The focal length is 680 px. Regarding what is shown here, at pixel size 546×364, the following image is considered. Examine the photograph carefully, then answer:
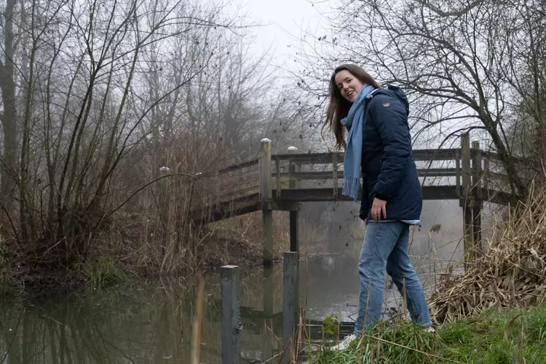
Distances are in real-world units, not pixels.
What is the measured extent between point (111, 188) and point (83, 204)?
678mm

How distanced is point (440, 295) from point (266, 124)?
71.4 feet

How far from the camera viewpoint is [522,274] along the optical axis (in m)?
4.98

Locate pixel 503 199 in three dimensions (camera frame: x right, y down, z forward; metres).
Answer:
(3.35, 0.25, 9.70)

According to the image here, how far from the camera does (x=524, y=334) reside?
3329mm

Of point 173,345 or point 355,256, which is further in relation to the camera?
point 355,256

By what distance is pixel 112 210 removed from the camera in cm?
1072

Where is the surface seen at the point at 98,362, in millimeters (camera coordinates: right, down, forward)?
(-1527, 1593, 6056)

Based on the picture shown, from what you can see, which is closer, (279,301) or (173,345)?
(173,345)

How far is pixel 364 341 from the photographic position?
12.4 ft

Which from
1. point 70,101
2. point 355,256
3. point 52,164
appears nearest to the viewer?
point 52,164

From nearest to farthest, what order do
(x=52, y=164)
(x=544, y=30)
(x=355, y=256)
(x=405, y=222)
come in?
(x=405, y=222) → (x=544, y=30) → (x=52, y=164) → (x=355, y=256)

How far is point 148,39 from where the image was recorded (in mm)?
10725

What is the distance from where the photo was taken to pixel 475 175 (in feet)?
32.3

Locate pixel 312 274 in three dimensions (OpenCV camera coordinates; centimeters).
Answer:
(99, 230, 1670)

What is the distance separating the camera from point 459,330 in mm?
3851

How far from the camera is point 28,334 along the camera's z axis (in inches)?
289

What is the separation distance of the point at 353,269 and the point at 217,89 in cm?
884

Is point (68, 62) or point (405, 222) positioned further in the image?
point (68, 62)

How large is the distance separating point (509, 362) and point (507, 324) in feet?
0.60

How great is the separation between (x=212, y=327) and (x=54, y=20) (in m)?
4.67

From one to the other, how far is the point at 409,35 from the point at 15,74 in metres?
13.3

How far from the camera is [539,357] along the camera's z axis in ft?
10.0
